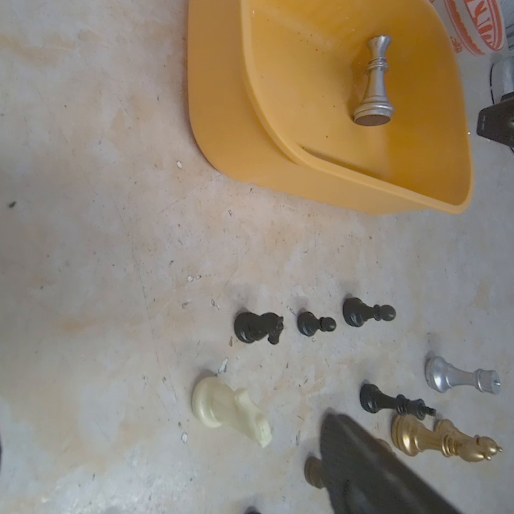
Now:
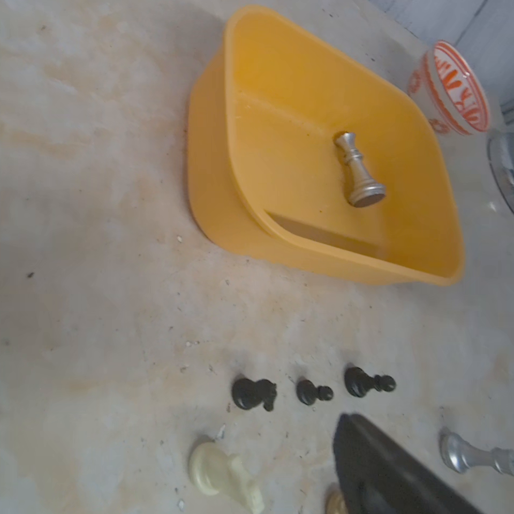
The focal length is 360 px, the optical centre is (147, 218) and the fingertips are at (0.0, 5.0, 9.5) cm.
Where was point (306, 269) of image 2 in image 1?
[311, 198]
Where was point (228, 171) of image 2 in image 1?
[243, 81]
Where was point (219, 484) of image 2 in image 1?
[224, 417]
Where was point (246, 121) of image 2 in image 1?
[259, 25]
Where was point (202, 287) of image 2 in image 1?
[204, 218]
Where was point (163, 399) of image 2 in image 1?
[164, 336]
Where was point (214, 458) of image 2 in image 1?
[219, 393]
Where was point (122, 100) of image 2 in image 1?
out of view
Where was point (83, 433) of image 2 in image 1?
[81, 374]
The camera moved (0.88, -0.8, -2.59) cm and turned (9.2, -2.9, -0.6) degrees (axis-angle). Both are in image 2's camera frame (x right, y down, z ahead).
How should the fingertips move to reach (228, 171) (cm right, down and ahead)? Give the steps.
Match in image 1: (243, 81)
Lens distortion: small
Corrected for the turn = (243, 81) rotated by (-9.2, 2.9, 0.6) degrees = (259, 143)
Shift in x = 259 - 228 = 31 px
Pixels from centre = 259 - 147 = 112 px
Depth = (focal length * move right - pixels from centre * move ahead) / shift = (360 * 0.88 - 112 * (-2.59)) / 31 = (316.8 - (-290.08)) / 31 = 606.88 / 31 = 19.6 cm
Right of the camera: about 4.4 cm
Down from the camera: about -2.4 cm
Offset = (right, down, depth) - fingertips = (4.4, -2.4, 19.6) - (0.0, 5.0, 9.5) = (4.4, -7.4, 10.1) cm
Between the fingers? no
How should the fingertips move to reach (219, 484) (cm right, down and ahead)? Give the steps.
Match in image 1: (224, 417)
Lens distortion: small
Corrected for the turn = (224, 417) rotated by (-9.2, 2.9, 0.6) degrees = (251, 505)
Shift in x = 251 - 219 = 32 px
Pixels from centre = 251 - 147 = 104 px
Depth = (focal length * move right - pixels from centre * move ahead) / shift = (360 * 0.88 - 104 * (-2.59)) / 32 = (316.8 - (-269.36)) / 32 = 586.16 / 32 = 18.3 cm
Right of the camera: about 3.7 cm
Down from the camera: about 12.7 cm
Offset = (right, down, depth) - fingertips = (3.7, 12.7, 18.3) - (0.0, 5.0, 9.5) = (3.7, 7.7, 8.8) cm
Between the fingers? no
